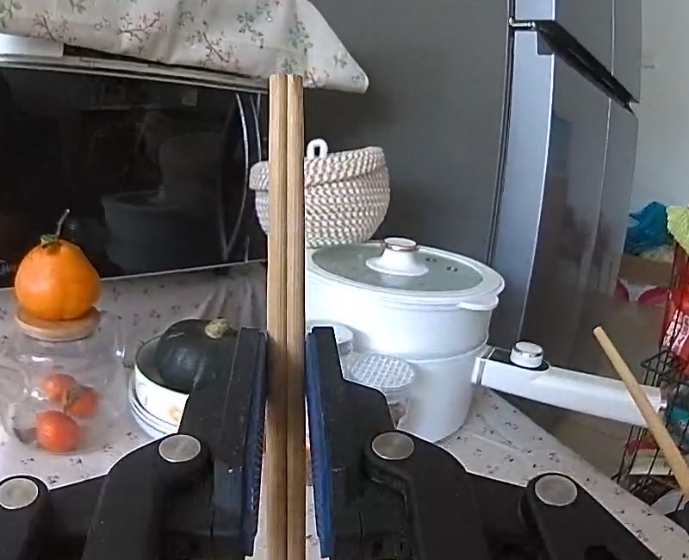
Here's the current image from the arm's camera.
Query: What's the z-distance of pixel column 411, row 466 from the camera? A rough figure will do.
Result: 7 centimeters.
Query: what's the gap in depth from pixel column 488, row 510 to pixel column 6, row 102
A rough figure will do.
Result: 36 centimeters.
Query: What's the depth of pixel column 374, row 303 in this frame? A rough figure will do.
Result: 48 centimeters.
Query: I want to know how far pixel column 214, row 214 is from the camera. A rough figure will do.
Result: 69 centimeters.
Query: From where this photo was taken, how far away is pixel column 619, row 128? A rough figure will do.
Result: 108 centimeters.
